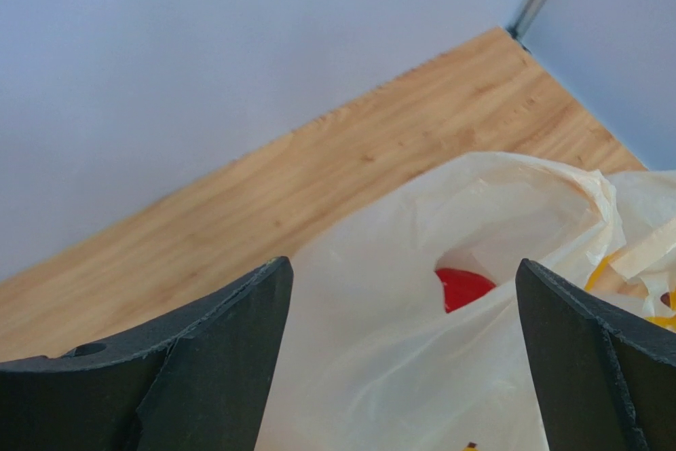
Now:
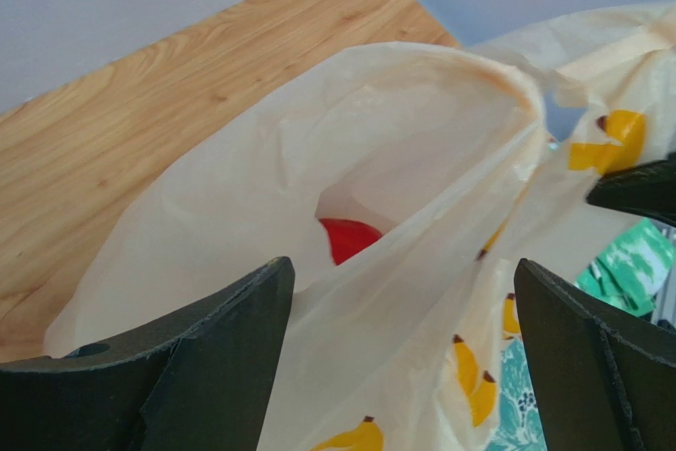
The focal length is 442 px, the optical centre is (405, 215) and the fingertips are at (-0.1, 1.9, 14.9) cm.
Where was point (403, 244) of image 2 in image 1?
[499, 302]
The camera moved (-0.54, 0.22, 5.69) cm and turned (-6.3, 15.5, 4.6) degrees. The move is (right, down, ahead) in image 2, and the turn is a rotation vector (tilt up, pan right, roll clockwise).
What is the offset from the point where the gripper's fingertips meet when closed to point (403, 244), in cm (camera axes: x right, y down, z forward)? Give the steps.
Same point in image 1: (499, 302)
Lens distortion: too large to triangulate
Estimated depth: about 14.8 cm
Right of the camera = (x - centre x) * depth / focal length = (403 - 405) * 14.8 / 442 = -0.1 cm
Down from the camera = (y - centre y) * depth / focal length = (244 - 215) * 14.8 / 442 = 1.0 cm
From the fingertips = (right, down, depth) - fingertips = (-0.1, 1.0, 14.8) - (-0.1, 1.9, 14.9) = (0.0, -0.9, -0.1) cm
If I closed now, would that point be between the fingertips? maybe
